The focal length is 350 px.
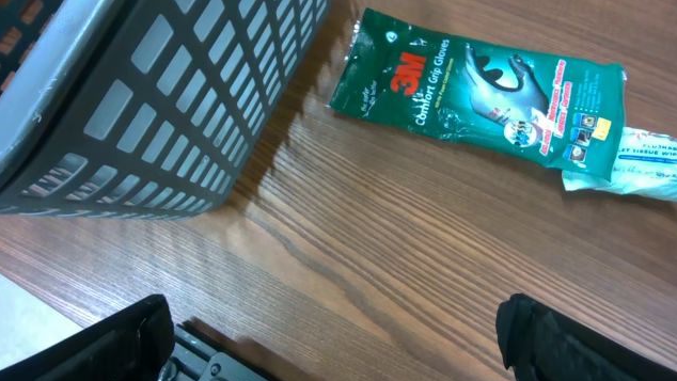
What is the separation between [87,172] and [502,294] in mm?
365

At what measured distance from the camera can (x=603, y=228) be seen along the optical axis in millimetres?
365

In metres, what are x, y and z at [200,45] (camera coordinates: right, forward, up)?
(-0.077, 0.193, 0.081)

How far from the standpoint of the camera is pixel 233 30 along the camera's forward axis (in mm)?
219

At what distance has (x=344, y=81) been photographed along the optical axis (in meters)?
0.40

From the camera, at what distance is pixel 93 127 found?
149 mm

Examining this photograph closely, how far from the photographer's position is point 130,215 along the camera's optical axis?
23.8 cm

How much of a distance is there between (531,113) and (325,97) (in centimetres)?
22.7

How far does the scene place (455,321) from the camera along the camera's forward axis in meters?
0.35

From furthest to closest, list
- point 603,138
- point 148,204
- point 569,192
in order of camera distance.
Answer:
point 569,192, point 603,138, point 148,204

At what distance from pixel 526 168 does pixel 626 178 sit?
0.09 meters

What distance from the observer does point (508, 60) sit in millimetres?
388

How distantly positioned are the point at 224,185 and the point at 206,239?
0.254 feet

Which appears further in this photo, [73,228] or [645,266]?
[73,228]

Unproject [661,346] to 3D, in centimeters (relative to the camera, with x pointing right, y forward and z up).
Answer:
(32.0, 33.8, -15.5)

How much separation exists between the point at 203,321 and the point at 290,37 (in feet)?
0.98

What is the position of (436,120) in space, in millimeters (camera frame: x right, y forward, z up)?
(107, 379, 77)

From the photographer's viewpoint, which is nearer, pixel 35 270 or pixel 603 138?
pixel 603 138

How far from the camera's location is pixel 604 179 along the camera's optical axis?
33.8 centimetres

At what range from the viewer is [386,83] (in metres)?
0.39

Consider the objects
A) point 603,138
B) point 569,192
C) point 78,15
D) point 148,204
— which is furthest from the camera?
point 569,192

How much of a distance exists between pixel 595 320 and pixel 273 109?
16.21 inches

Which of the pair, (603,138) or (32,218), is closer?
(603,138)
